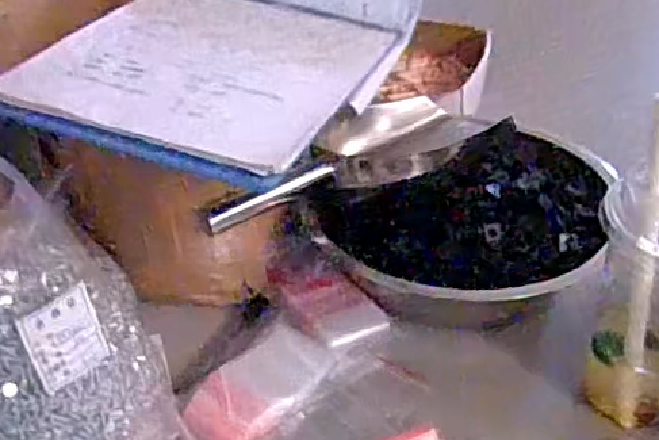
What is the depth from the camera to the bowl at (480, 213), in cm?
59.4
